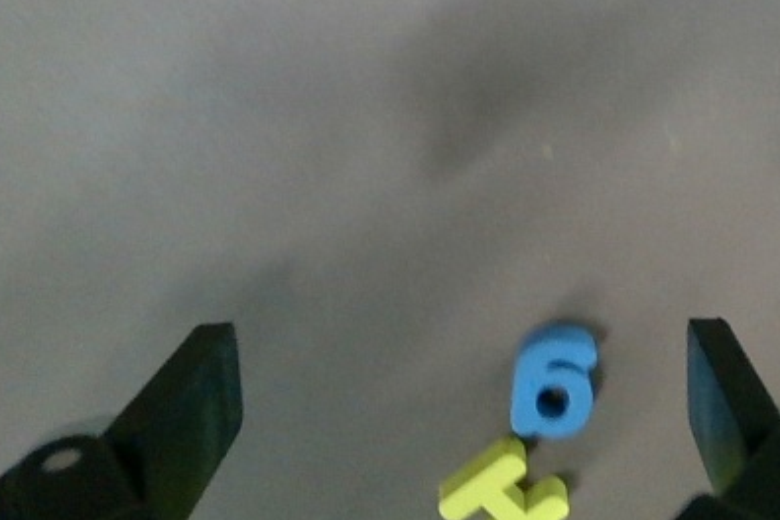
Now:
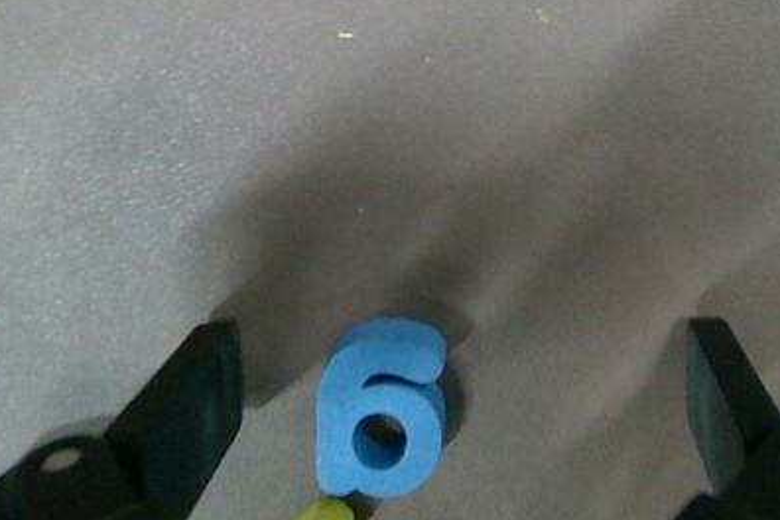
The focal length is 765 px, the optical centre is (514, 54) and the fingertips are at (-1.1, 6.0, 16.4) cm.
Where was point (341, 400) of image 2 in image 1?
[531, 376]
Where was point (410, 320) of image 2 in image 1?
[574, 326]
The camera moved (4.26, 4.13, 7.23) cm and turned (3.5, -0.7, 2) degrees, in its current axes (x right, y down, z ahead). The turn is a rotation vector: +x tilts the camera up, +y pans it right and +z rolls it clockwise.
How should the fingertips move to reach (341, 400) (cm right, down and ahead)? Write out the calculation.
Match in image 1: (531, 376)
Lens distortion: small
Corrected for the turn = (531, 376) rotated by (-3.5, 0.7, -2) degrees = (553, 432)
Shift in x = 553 - 341 = 212 px
Pixels from centre = 553 - 514 = 39 px
Depth = (focal length * move right - pixels from centre * move ahead) / shift = (765 * 4.26 - 39 * 7.23) / 212 = (3258.9 - 281.97) / 212 = 2976.93 / 212 = 14.0 cm
Right of the camera = (x - centre x) * depth / focal length = (341 - 514) * 14.0 / 765 = -3.2 cm
Down from the camera = (y - centre y) * depth / focal length = (400 - 54) * 14.0 / 765 = 6.3 cm
Offset = (right, down, depth) - fingertips = (-3.2, 6.3, 14.0) - (-1.1, 6.0, 16.4) = (-2.1, 0.3, -2.4) cm
Is that point where the fingertips would close? maybe
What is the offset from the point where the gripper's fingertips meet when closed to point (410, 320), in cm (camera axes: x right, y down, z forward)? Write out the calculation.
Match in image 1: (574, 326)
Lens distortion: small
Corrected for the turn = (574, 326) rotated by (-3.5, 0.7, -2) degrees = (596, 378)
Shift in x = 596 - 410 = 186 px
Pixels from centre = 596 - 514 = 82 px
Depth = (focal length * move right - pixels from centre * move ahead) / shift = (765 * 4.26 - 82 * 7.23) / 186 = (3258.9 - 592.86) / 186 = 2666.04 / 186 = 14.3 cm
Right of the camera = (x - centre x) * depth / focal length = (410 - 514) * 14.3 / 765 = -1.9 cm
Down from the camera = (y - centre y) * depth / focal length = (320 - 54) * 14.3 / 765 = 5.0 cm
Offset = (right, down, depth) - fingertips = (-1.9, 5.0, 14.3) - (-1.1, 6.0, 16.4) = (-0.8, -1.0, -2.1) cm
Is that point where the fingertips would close? maybe
